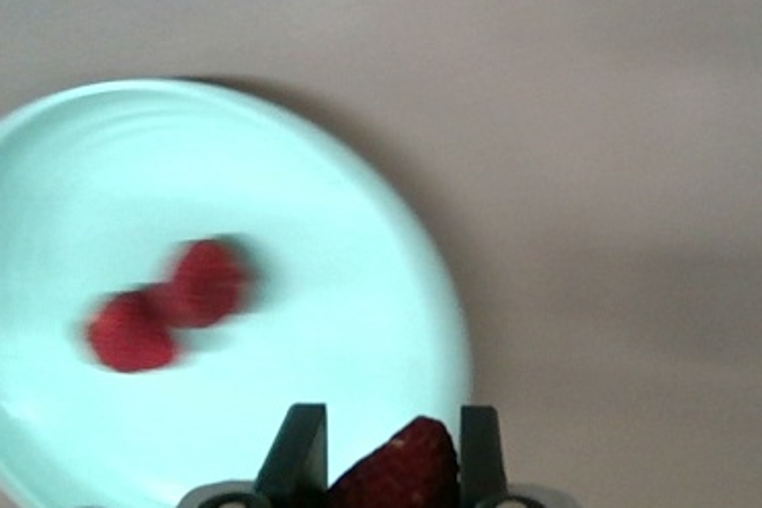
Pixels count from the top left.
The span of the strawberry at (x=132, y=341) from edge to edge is 25 mm.
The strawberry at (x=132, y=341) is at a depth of 284 mm.
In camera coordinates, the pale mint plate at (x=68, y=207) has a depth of 292 mm.
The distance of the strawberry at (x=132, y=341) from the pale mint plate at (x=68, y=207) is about 55 mm.
